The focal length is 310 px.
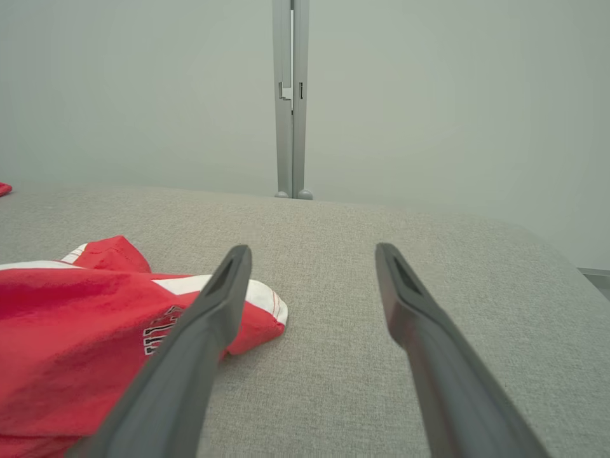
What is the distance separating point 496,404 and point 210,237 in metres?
0.344

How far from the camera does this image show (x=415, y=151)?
72.5cm

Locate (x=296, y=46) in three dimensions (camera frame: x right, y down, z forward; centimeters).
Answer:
(-1.7, -38.0, 64.8)

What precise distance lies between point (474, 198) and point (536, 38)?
343 mm

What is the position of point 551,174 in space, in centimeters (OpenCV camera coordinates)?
(56.5, -12.4, 70.7)

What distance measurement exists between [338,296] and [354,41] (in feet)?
1.851

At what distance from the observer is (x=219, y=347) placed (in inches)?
3.11

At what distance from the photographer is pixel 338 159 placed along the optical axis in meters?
0.759

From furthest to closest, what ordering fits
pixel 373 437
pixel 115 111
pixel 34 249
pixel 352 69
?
pixel 115 111, pixel 352 69, pixel 34 249, pixel 373 437

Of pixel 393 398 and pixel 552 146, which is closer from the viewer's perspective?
pixel 393 398

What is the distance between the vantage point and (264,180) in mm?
798

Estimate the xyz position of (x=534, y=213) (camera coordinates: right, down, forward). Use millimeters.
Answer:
(565, -38, 762)

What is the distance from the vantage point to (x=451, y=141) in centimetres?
70.2

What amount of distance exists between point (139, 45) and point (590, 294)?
891mm

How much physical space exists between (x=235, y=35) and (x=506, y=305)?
68.1 centimetres

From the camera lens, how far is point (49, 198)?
0.455 m

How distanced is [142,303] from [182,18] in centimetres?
68.9

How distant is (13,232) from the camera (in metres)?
0.367

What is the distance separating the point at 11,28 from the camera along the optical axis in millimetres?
687

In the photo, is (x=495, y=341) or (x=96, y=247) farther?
(x=96, y=247)

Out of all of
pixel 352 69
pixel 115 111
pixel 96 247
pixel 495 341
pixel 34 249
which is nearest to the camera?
pixel 495 341

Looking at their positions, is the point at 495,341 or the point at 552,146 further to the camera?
the point at 552,146

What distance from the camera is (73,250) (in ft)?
1.097
